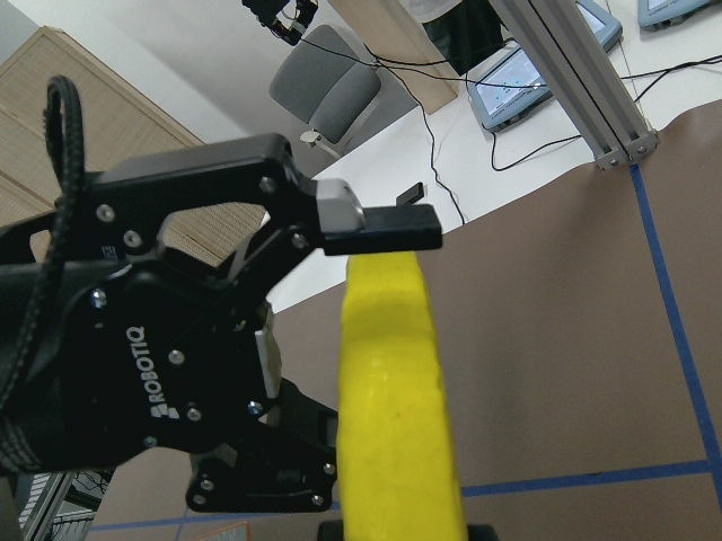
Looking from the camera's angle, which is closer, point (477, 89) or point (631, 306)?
point (631, 306)

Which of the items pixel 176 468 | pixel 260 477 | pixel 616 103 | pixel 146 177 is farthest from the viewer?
pixel 176 468

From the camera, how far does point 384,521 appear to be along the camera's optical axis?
0.137 m

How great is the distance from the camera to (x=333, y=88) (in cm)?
247.6

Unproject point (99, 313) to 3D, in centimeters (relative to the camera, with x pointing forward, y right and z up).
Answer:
(16.3, -8.2, -1.4)

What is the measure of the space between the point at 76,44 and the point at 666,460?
2.508m

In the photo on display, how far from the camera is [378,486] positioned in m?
0.141

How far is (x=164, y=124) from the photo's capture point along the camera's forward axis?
235.7 centimetres

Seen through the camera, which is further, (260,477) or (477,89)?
(477,89)

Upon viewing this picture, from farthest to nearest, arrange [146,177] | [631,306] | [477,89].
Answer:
[477,89]
[631,306]
[146,177]

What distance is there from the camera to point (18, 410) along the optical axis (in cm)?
16.4

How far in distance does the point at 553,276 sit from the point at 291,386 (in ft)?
1.555

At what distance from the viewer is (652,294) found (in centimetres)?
51.3

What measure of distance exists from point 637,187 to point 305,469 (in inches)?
21.37

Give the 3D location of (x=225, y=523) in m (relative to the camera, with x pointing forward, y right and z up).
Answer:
(0.789, -0.207, -0.388)

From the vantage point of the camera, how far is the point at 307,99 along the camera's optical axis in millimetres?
2489

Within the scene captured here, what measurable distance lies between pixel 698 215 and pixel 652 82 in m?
0.415

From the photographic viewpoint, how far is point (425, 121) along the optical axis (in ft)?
4.336

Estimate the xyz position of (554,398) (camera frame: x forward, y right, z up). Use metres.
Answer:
(0.524, 0.195, -0.131)

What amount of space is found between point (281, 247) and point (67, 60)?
95.45 inches

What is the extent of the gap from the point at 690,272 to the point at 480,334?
0.237m

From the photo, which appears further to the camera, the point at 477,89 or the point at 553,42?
the point at 477,89

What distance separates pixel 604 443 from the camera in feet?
1.524
